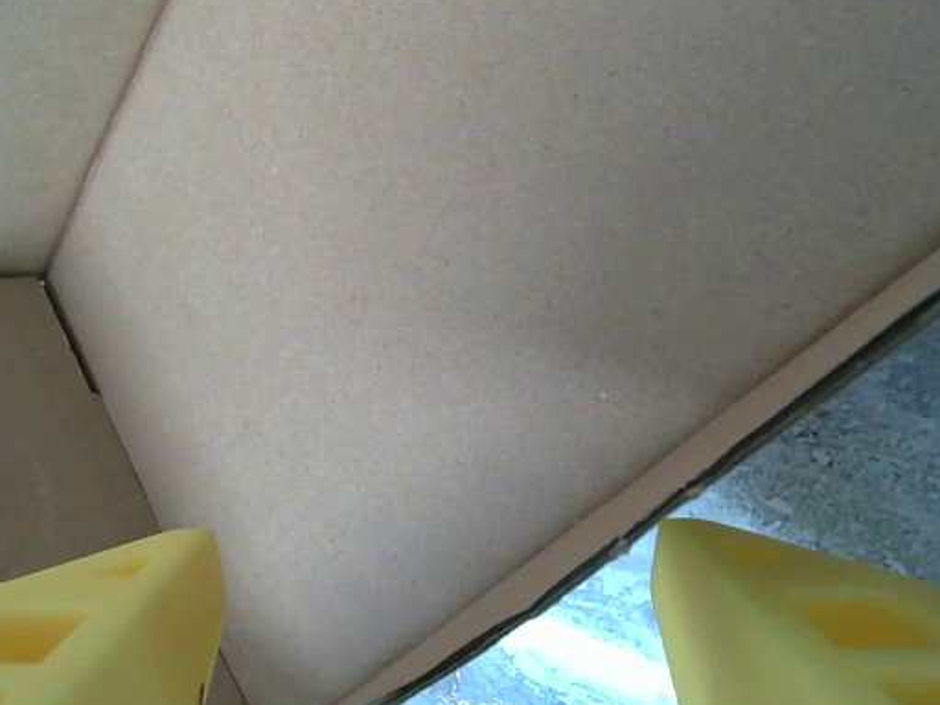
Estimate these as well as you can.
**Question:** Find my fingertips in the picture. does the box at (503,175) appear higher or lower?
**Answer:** higher

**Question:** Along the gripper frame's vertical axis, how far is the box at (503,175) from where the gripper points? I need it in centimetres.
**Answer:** up 3.5 cm

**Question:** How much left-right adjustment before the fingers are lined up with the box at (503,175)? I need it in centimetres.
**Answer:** right 1.2 cm

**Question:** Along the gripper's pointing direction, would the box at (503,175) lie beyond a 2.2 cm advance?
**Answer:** yes

